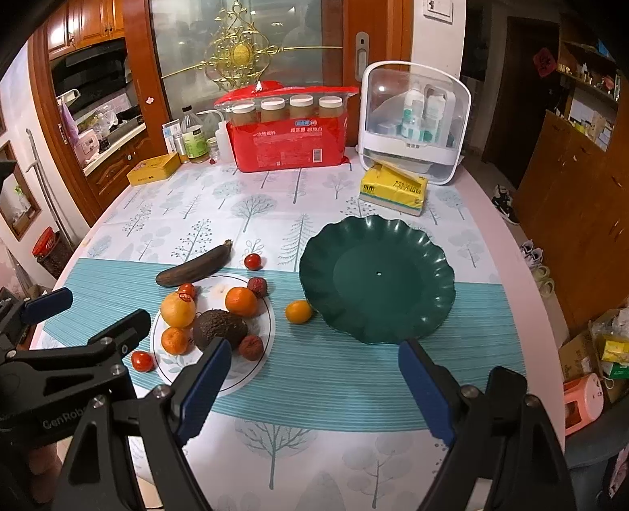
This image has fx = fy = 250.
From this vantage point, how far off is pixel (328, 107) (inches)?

Somewhere near 19.3 inches.

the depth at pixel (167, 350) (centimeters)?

26.9 centimeters or so.

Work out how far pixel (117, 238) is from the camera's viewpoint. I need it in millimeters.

Close to 467 millimeters.

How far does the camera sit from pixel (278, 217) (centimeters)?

Approximately 47.7 centimeters.

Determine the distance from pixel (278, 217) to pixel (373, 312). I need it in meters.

Estimated: 0.263 meters.

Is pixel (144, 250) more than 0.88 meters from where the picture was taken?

no

